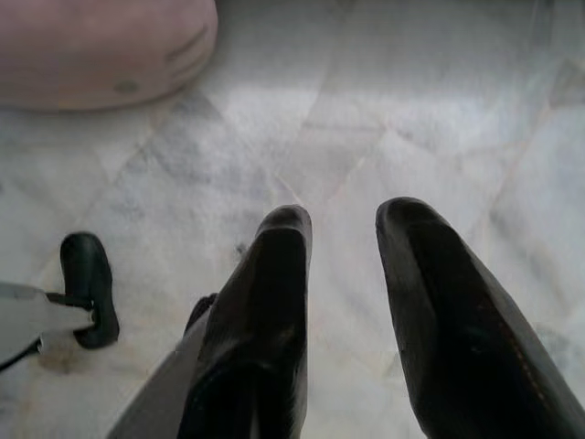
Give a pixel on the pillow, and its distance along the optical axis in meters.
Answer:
[101, 51], 0.393 meters

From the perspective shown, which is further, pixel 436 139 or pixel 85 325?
pixel 436 139

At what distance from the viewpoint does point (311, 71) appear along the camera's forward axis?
0.623 m

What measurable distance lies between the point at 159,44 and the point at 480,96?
54.3cm

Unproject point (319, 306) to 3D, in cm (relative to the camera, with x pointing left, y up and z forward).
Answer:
(-4.5, -16.1, 62.8)

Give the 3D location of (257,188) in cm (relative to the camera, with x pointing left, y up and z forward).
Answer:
(6.1, 4.2, 61.9)

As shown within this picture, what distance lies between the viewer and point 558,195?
0.665m

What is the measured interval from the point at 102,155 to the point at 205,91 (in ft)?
0.652

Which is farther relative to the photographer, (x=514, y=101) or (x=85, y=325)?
(x=514, y=101)

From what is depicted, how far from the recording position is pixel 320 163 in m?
0.627

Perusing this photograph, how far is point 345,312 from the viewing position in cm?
63.1

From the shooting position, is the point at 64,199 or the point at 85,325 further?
the point at 64,199

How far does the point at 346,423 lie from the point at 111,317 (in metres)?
0.438

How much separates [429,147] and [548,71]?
270 millimetres

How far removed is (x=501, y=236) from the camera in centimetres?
65.5

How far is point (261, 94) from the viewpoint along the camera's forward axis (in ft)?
2.023

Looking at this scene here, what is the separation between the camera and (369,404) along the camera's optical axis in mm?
638

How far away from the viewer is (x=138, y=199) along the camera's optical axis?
60.2 cm
